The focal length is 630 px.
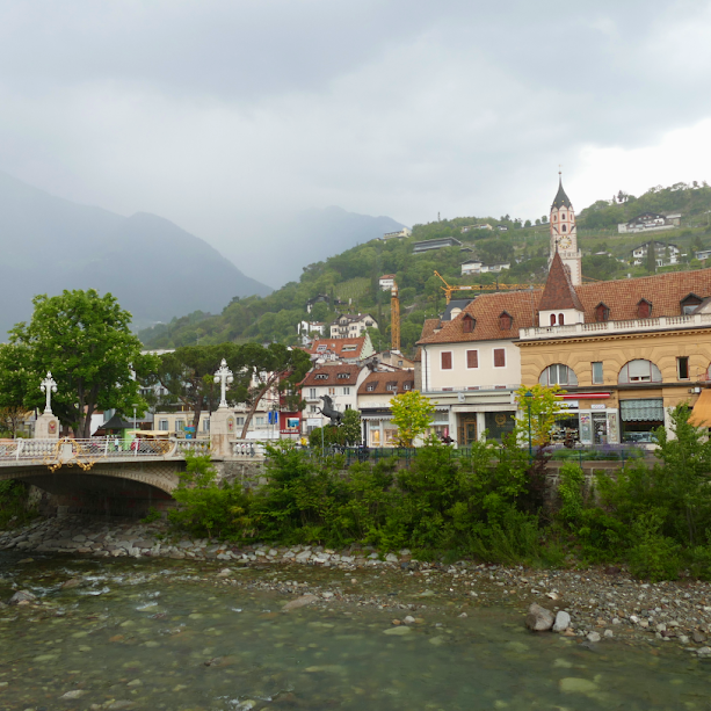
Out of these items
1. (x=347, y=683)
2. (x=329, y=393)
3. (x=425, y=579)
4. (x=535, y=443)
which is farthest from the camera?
(x=329, y=393)

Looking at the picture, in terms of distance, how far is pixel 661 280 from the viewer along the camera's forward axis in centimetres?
4322

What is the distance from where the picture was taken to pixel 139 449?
31.5m

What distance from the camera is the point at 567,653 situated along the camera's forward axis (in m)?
16.8

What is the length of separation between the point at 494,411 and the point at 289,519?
21079 millimetres

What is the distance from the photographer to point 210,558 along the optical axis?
29253mm

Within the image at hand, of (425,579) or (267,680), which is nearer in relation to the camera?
(267,680)

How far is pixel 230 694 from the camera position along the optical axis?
14932mm

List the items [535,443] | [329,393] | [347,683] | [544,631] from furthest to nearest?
[329,393]
[535,443]
[544,631]
[347,683]

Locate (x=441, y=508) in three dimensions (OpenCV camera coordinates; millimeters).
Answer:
(3757, 6704, 27614)

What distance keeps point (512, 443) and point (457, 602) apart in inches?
320

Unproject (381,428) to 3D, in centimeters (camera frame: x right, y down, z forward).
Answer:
(267, 766, 6602)

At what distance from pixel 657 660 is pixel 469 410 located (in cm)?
3091

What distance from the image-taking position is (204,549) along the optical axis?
30189mm

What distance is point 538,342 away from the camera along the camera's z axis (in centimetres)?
4307

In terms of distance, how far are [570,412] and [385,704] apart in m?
29.2

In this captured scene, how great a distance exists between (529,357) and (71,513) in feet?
104

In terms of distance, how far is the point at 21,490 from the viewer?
42.3 metres

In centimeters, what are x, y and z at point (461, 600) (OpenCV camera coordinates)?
(358, 831, 2143)

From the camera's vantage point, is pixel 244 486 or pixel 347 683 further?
pixel 244 486

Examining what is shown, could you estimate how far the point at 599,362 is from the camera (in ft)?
135

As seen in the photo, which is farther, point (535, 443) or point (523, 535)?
point (535, 443)

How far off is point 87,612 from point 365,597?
9412 mm
